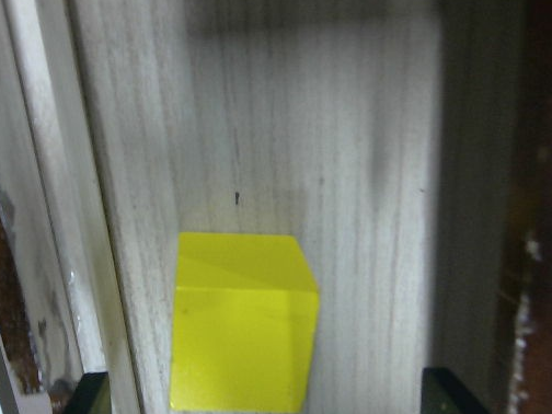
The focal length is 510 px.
Input: Hey, how wide's the block?
Output: Approximately 48 millimeters.
Input: Let me know the depth of the block.
Output: Approximately 170 millimeters.
